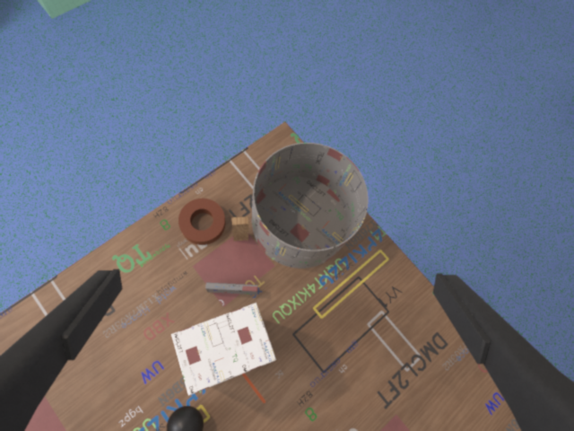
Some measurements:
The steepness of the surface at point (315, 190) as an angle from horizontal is 0°.
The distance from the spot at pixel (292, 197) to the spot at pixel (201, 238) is 149 mm.
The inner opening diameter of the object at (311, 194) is 141 mm.
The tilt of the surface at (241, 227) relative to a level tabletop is 88°.
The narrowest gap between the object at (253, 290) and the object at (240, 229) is 66 mm.
